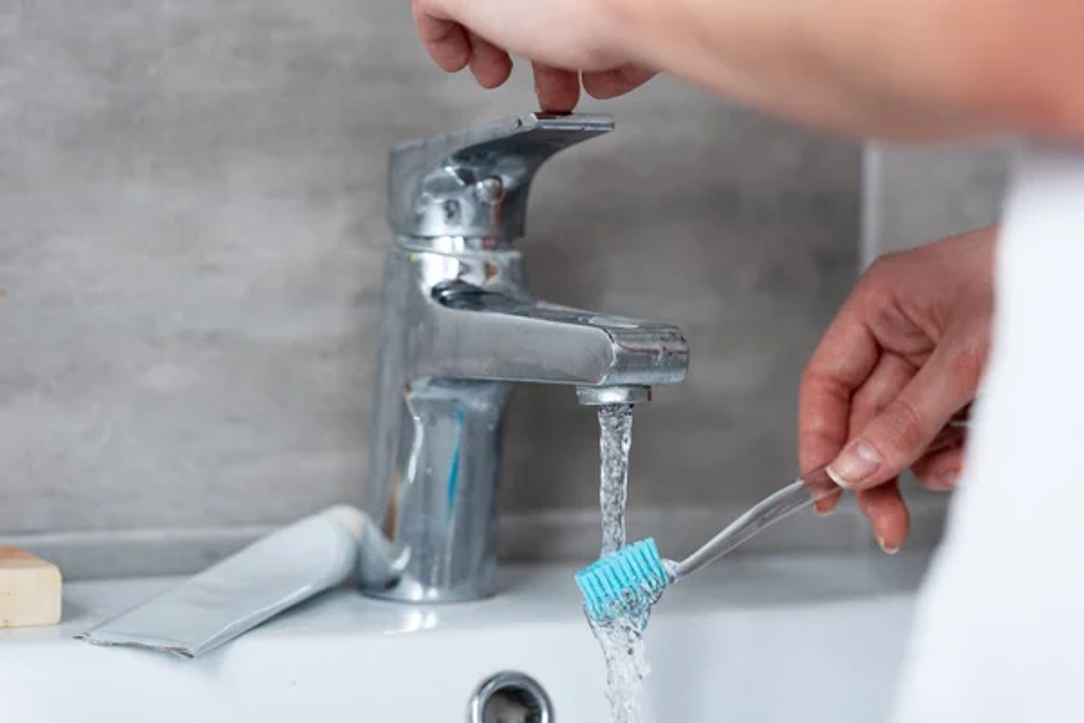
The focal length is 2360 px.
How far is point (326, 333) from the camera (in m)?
0.83
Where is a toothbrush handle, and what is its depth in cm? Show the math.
Position in the image: (761, 519)
Edge pixels: (678, 572), (830, 478)
Size in the image = sqrt((830 - 678)**2 + (572 - 478)**2) = 179 px
Real size ~ 5.8 cm
Distance from the camera = focal length * real size / size in the image = 2360 * 5.8 / 179 = 76.5 cm
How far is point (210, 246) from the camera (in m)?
0.82
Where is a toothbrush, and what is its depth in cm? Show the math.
Position in the image: (656, 573)
Edge pixels: (584, 602), (963, 422)
Size in the image = sqrt((963 - 584)**2 + (602 - 422)**2) = 420 px
Real size ~ 12.7 cm
Distance from the camera = focal length * real size / size in the image = 2360 * 12.7 / 420 = 71.4 cm
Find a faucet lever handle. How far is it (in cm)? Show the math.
Position in the image: (479, 174)
Edge pixels: (391, 214), (609, 118)
Size in the image = sqrt((609 - 391)**2 + (214 - 118)**2) = 238 px
Real size ~ 7.7 cm
Distance from the camera = focal length * real size / size in the image = 2360 * 7.7 / 238 = 76.4 cm
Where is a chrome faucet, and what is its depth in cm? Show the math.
Position in the image: (477, 349)
Edge pixels: (434, 599), (517, 118)
Size in the image = sqrt((517 - 434)**2 + (599 - 118)**2) = 488 px
Real size ~ 15.9 cm
Distance from the camera = focal length * real size / size in the image = 2360 * 15.9 / 488 = 76.9 cm
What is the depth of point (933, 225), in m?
0.91
